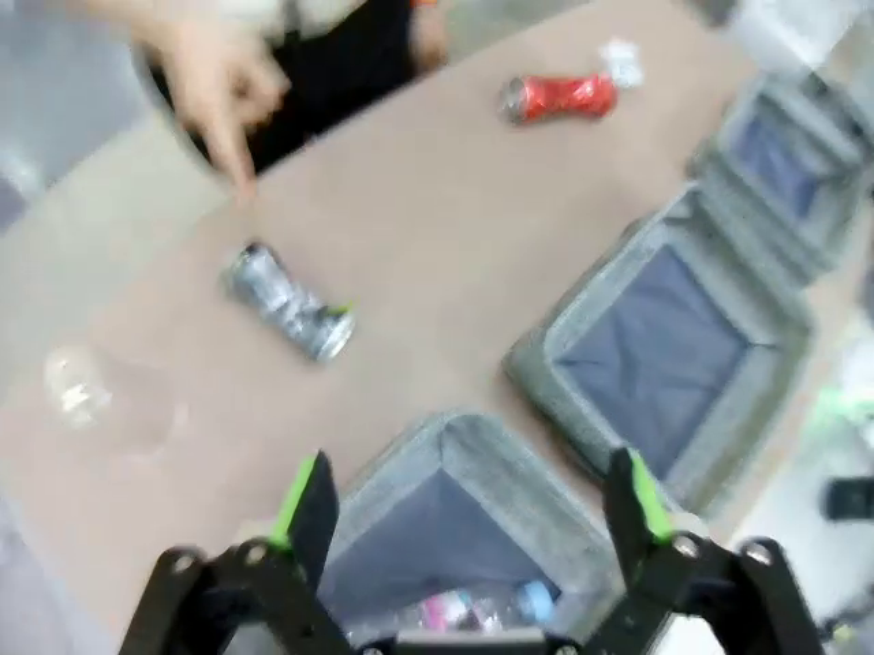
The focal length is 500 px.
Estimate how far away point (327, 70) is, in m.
0.499
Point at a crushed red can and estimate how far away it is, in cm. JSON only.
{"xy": [557, 97], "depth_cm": 48.9}
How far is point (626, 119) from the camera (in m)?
0.551
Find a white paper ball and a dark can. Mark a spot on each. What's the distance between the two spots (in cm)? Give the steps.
White paper ball: pixel (622, 63), depth ≈ 55.1 cm
Dark can: pixel (290, 304), depth ≈ 37.8 cm
Offset across the image ≈ 48.5 cm
Depth offset = 55.1 − 37.8 = 17.3 cm
Straight-line distance = √(offset across the image² + depth offset²) = √(48.5² + 17.3²) = 51.5 cm
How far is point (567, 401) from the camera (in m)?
0.357
